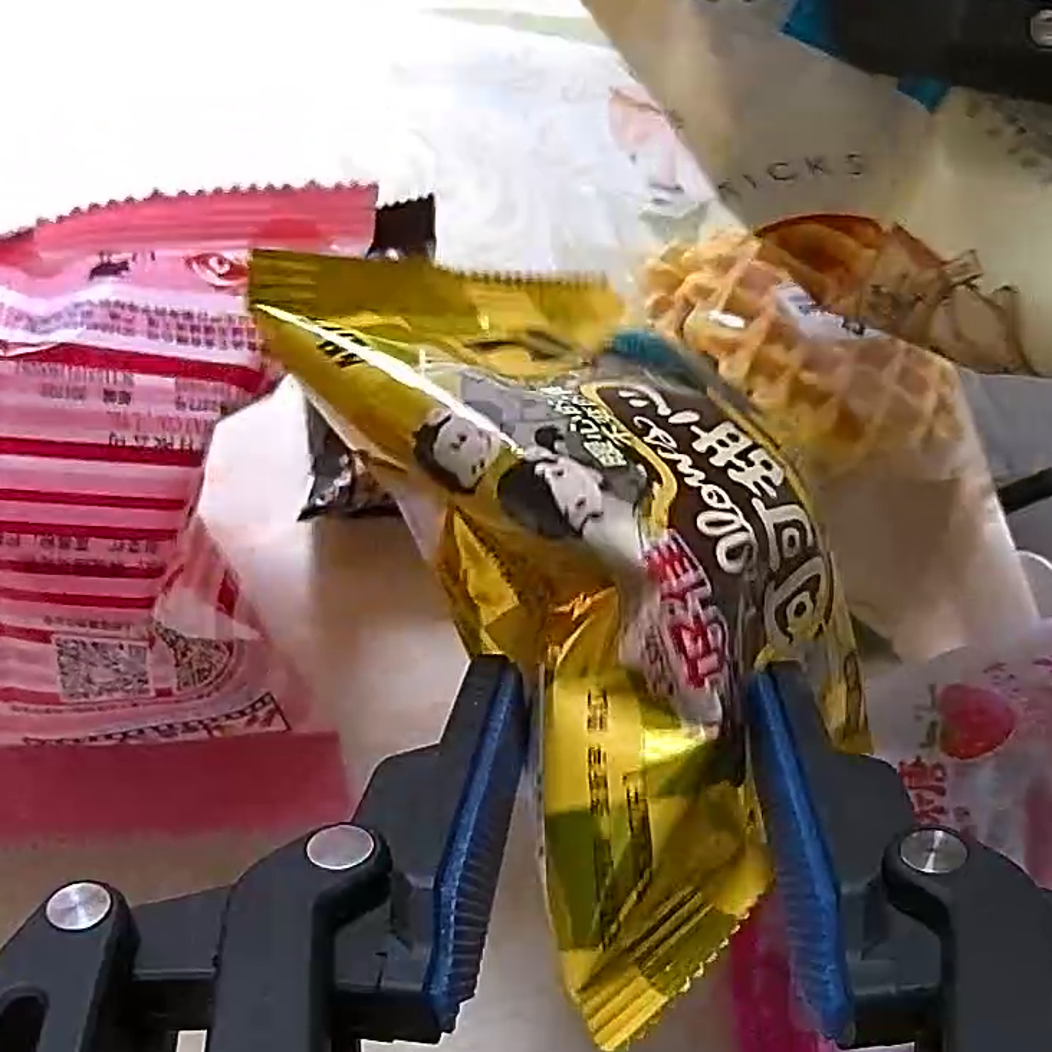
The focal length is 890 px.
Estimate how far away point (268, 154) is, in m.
0.402
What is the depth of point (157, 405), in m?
0.120
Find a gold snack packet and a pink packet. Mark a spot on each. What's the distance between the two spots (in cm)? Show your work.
Gold snack packet: pixel (625, 536), depth ≈ 10.9 cm
Pink packet: pixel (19, 627), depth ≈ 11.4 cm
Difference in the image plane ≈ 9.9 cm
Depth difference = 11.4 − 10.9 = 0.5 cm
Distance = √(difference in the image plane² + depth difference²) = √(9.9² + 0.5²) = 9.9 cm
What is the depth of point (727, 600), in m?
0.118
